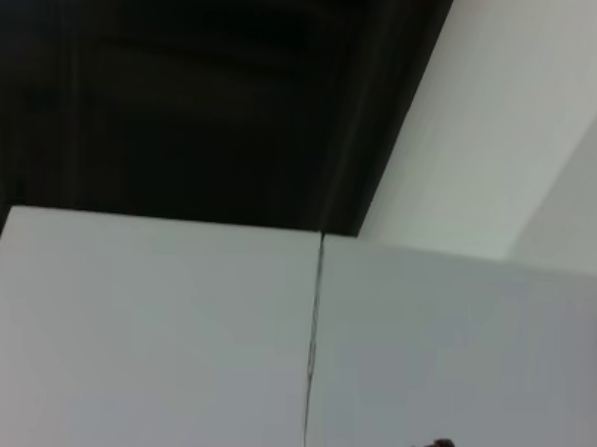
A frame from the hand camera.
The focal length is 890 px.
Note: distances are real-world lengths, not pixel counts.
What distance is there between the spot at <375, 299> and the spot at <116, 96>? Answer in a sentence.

The actual distance between the spot at <375, 299> and the spot at <116, 96> is close to 2.75 m.

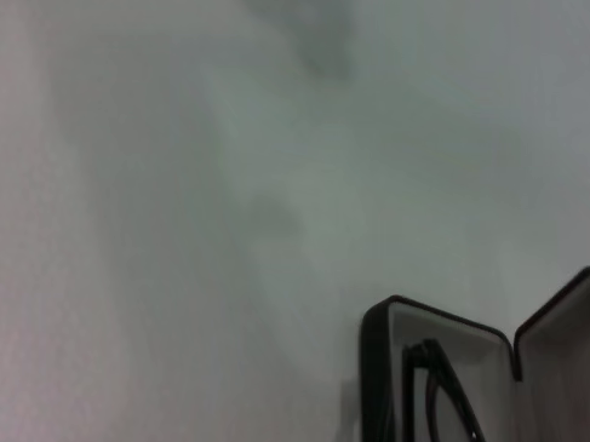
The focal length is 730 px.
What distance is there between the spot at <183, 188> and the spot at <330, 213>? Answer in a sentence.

The actual distance between the spot at <183, 188> and the spot at <330, 213> is close to 0.06 m.

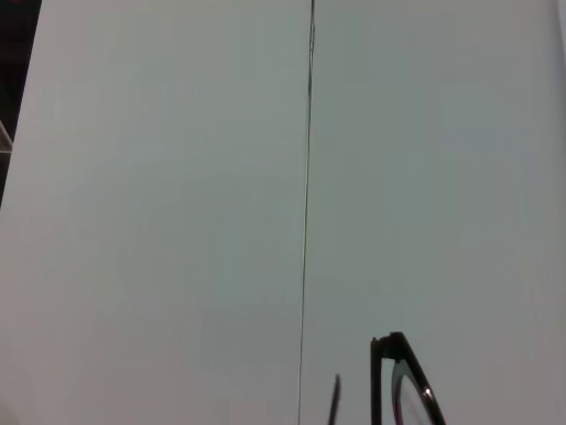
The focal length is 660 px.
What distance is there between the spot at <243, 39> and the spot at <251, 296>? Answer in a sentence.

The actual distance between the spot at <243, 39> and the spot at <251, 296> is close to 0.36 m.

